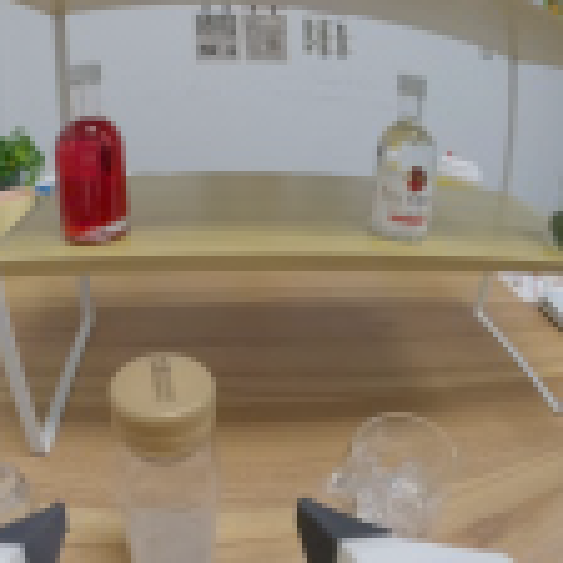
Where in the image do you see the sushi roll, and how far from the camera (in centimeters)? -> Not in frame
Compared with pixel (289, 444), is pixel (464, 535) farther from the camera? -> No
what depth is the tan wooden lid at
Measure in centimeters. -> 14.1cm
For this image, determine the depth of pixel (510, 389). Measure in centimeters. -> 39.8cm
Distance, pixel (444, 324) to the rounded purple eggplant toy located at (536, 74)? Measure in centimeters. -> Rounded purple eggplant toy not visible
